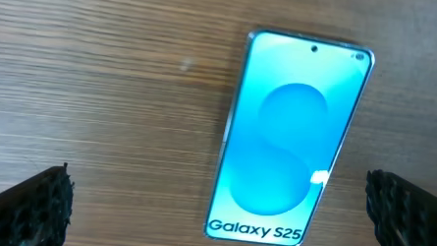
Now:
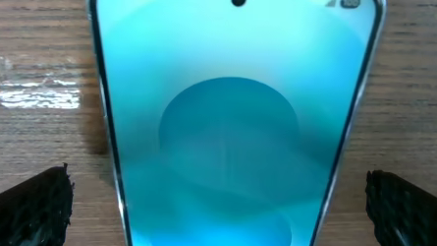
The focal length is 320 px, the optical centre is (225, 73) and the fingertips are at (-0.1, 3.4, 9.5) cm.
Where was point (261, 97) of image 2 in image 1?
[313, 97]
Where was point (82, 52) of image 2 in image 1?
[227, 62]
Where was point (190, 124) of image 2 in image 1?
[275, 108]
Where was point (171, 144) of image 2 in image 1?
[263, 114]
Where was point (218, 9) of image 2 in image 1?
[304, 52]
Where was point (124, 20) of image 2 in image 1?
[262, 51]
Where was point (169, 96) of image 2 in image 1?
[270, 90]
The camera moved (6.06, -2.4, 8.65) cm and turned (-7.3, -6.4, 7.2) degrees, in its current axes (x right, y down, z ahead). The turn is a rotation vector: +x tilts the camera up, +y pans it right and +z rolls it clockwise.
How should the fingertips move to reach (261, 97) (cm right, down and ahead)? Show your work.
Match in image 1: (313, 97)
Lens distortion: small
Corrected for the turn = (313, 97) rotated by (7.3, 6.4, -7.2) degrees = (353, 42)
Disparity in x = 353 - 261 = 92 px
Pixels from centre = 353 - 225 = 128 px
Depth = (focal length × move right - pixels from centre × move ahead) / disparity = (320 × 6.06 - 128 × 8.65) / 92 = (1939.2 - 1107.2) / 92 = 832 / 92 = 9.0 cm
Right of the camera = (x - centre x) × depth / focal length = (261 - 225) × 9.0 / 320 = 1.0 cm
Down from the camera = (y - centre y) × depth / focal length = (97 - 73) × 9.0 / 320 = 0.7 cm
Offset = (right, down, depth) - fingertips = (1.0, 0.7, 9.0) - (-0.1, 3.4, 9.5) = (1.1, -2.7, -0.5) cm
Between the fingers? no
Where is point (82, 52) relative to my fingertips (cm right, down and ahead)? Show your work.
Match in image 1: (227, 62)
Lens distortion: small
Corrected for the turn = (227, 62) rotated by (7.3, 6.4, -7.2) degrees = (259, 18)
Disparity in x = 259 - 82 = 177 px
Pixels from centre = 259 - 225 = 34 px
Depth = (focal length × move right - pixels from centre × move ahead) / disparity = (320 × 6.06 - 34 × 8.65) / 177 = (1939.2 - 294.1) / 177 = 1645.1 / 177 = 9.3 cm
Right of the camera = (x - centre x) × depth / focal length = (82 - 225) × 9.3 / 320 = -4.2 cm
Down from the camera = (y - centre y) × depth / focal length = (52 - 73) × 9.3 / 320 = -0.6 cm
Offset = (right, down, depth) - fingertips = (-4.2, -0.6, 9.3) - (-0.1, 3.4, 9.5) = (-4.1, -4.0, -0.2) cm
Between the fingers? no
